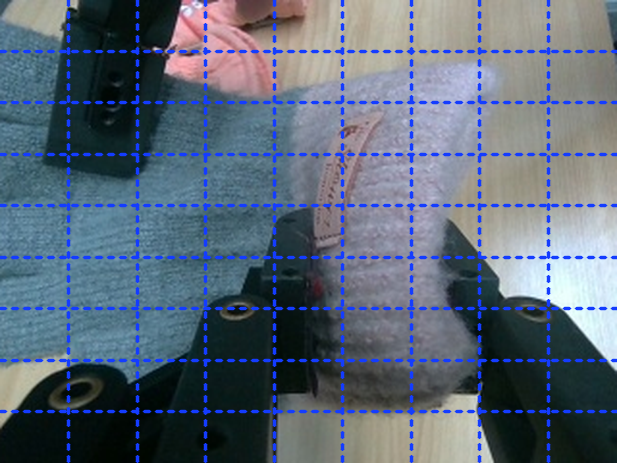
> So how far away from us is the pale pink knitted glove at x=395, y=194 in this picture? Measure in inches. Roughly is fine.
About 3 inches
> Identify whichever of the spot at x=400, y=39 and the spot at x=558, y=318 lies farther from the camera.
The spot at x=400, y=39
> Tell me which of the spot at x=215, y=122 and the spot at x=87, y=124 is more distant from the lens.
The spot at x=215, y=122
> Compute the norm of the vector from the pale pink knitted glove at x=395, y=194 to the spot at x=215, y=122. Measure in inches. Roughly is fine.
About 4 inches
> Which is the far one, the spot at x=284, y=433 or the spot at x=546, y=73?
The spot at x=546, y=73
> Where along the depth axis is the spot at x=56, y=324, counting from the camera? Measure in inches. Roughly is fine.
About 4 inches
